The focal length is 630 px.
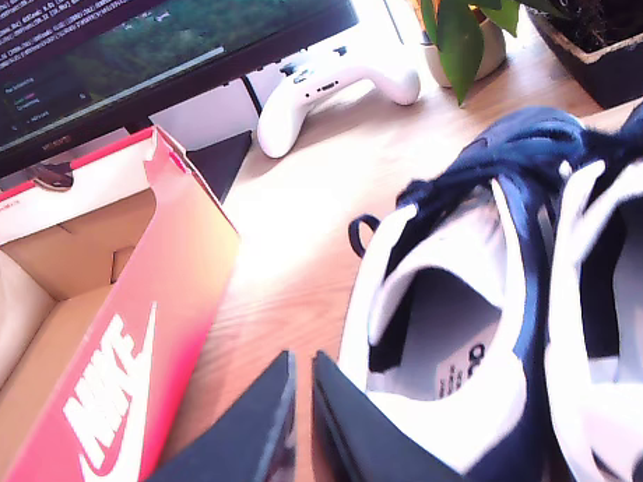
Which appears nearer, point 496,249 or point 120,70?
point 496,249

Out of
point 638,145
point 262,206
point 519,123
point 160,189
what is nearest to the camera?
point 638,145

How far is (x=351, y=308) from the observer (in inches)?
10.65

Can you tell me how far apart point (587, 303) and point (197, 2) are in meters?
0.329

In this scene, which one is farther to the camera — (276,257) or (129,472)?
(276,257)

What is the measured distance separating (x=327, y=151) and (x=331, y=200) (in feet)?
0.266

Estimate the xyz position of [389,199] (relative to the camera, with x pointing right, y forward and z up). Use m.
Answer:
(0.048, 0.455, 0.030)

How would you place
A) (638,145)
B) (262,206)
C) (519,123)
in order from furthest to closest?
(262,206) → (519,123) → (638,145)

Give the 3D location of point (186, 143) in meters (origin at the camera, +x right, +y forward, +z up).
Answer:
(-0.146, 0.682, 0.106)

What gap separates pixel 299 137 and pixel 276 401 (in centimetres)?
51.5

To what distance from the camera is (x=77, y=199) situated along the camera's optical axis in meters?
0.473

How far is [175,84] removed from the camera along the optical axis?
47.3 cm

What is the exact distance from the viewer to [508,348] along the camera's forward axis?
0.688 feet

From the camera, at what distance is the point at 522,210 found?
242mm

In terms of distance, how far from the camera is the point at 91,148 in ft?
1.740

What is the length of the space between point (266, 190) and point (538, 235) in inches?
13.42

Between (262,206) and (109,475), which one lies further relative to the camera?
(262,206)

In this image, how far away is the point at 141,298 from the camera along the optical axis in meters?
0.353

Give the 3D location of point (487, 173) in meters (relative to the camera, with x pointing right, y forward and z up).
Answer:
(0.067, 0.262, 0.027)

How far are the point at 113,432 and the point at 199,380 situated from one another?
9.2 centimetres

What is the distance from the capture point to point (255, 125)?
0.656 metres

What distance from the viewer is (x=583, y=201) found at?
229 millimetres

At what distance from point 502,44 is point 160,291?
0.338 metres
